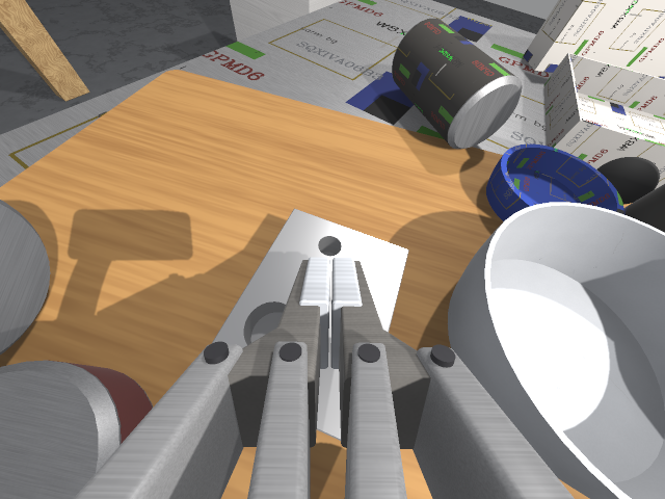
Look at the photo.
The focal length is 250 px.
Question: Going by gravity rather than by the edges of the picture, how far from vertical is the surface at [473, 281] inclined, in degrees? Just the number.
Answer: 6

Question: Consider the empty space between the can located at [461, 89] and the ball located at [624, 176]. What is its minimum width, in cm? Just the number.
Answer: 8.7

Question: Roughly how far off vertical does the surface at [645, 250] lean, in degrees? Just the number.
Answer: 6

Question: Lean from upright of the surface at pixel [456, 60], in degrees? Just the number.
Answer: 57

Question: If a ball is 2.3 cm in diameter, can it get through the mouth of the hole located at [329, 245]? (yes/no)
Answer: no

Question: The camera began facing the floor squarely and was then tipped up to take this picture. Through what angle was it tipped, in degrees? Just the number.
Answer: 31

